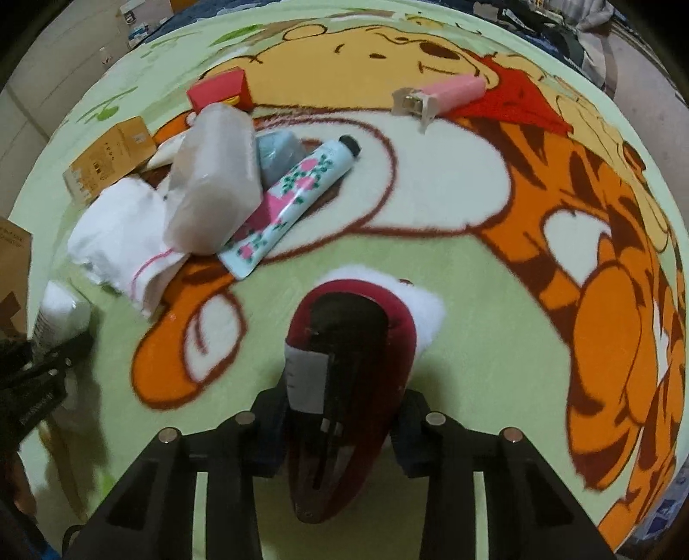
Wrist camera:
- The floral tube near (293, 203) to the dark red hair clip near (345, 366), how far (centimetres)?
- It comes to 10.5 centimetres.
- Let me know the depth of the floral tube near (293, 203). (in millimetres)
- It's roughly 141 millimetres from the lens.
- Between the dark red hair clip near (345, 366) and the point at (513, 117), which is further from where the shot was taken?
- I think the point at (513, 117).
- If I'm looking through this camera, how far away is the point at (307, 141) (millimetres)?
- 164 millimetres or so.
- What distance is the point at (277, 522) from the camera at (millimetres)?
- Around 102 millimetres.
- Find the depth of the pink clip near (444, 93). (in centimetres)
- It's roughly 14.7 centimetres from the lens.
